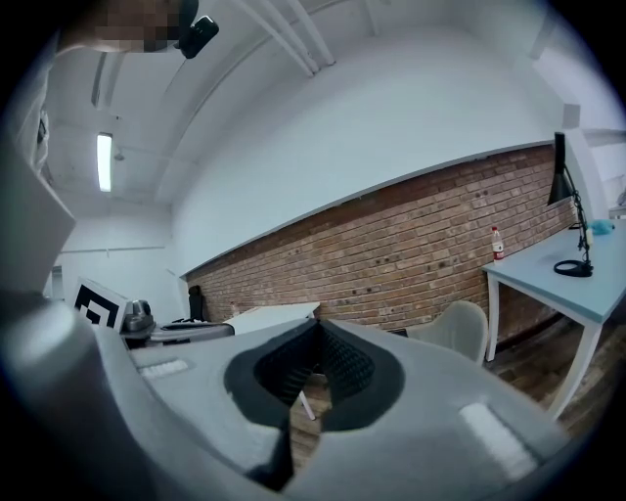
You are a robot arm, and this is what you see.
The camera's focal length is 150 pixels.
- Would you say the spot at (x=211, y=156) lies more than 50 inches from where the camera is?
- Yes.
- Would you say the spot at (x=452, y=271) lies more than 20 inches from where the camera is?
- Yes.
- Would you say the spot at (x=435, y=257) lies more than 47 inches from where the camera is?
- No.
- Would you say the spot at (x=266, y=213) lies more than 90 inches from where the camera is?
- No.
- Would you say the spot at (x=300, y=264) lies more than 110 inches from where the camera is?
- No.
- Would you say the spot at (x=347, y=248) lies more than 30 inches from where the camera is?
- Yes.
